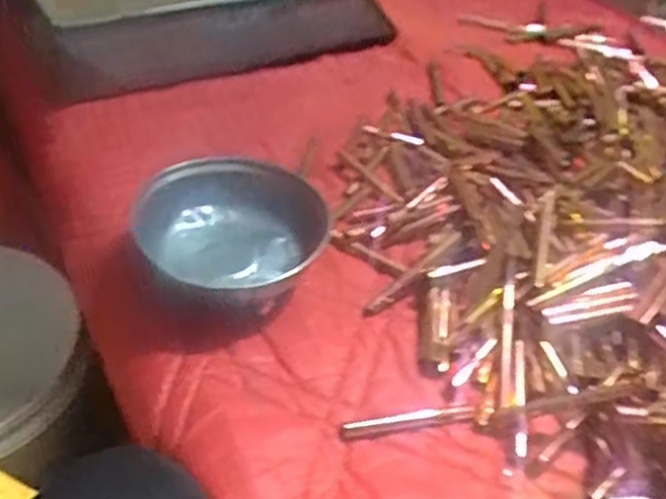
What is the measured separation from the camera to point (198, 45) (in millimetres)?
691

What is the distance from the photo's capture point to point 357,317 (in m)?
0.523

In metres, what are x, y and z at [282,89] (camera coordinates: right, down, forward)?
(-0.061, -0.194, 0.855)

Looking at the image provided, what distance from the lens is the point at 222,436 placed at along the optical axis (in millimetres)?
435

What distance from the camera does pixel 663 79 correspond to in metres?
0.788

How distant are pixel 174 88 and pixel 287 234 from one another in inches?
11.92

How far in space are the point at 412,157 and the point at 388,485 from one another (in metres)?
0.345

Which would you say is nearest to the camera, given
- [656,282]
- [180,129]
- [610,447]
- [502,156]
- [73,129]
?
[610,447]

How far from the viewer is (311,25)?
2.417ft

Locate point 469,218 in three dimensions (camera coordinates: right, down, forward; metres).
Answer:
(0.109, -0.025, 0.572)

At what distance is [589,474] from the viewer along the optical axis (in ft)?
1.458

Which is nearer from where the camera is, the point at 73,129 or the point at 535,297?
the point at 535,297

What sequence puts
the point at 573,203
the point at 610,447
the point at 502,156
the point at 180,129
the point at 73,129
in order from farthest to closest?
the point at 180,129 → the point at 73,129 → the point at 502,156 → the point at 573,203 → the point at 610,447

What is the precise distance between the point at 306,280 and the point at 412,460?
6.38 inches

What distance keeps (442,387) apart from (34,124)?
62.8 centimetres

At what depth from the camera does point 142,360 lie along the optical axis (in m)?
0.495

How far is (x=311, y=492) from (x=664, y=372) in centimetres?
23.1

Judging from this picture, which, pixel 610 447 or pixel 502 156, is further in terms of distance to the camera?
pixel 502 156

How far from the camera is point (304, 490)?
0.418 metres

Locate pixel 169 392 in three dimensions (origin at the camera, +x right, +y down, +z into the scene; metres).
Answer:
(-0.108, 0.095, 0.464)

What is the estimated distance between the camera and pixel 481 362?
49.1cm

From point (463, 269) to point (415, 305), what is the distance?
0.146 ft
